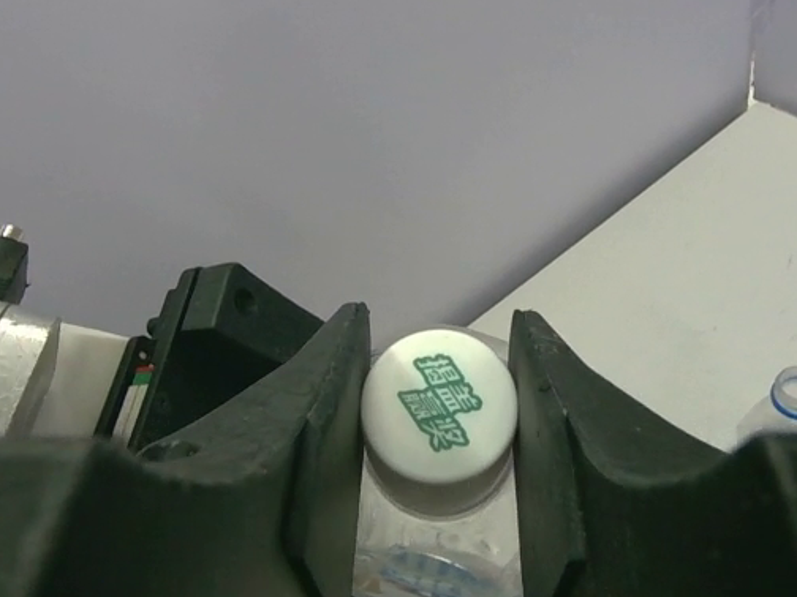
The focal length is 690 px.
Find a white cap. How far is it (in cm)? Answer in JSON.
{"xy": [437, 394], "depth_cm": 12.4}
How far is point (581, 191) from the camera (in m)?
0.799
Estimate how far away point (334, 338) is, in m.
0.120
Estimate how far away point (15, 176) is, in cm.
45.3
